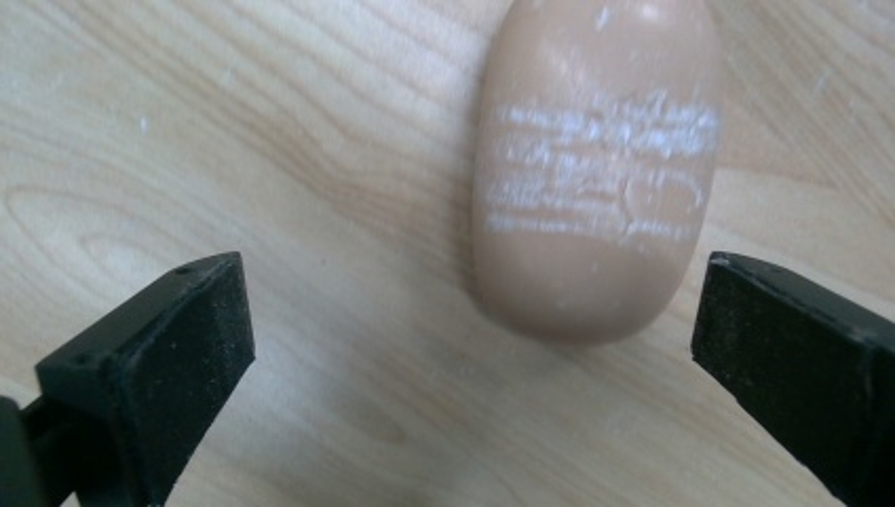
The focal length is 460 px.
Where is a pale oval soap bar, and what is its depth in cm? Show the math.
Location: (600, 121)
Endpoints: (475, 171), (712, 171)
Apparent size = 712 - 475 = 237 px
Real size: about 5.3 cm
Depth = focal length * real size / apparent size = 460 * 5.3 / 237 = 10.3 cm
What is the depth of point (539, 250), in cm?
10.3
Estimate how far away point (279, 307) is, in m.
0.127
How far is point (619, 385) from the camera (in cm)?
13.6
